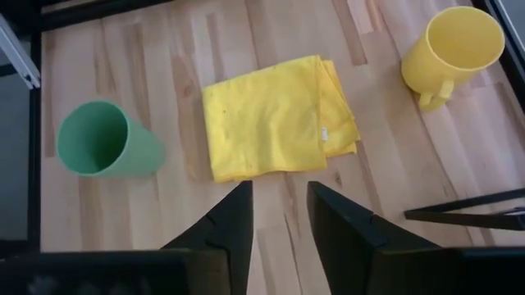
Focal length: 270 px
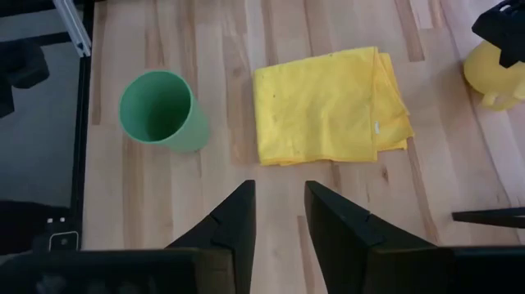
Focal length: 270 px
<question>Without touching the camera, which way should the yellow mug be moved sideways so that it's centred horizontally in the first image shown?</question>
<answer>left</answer>
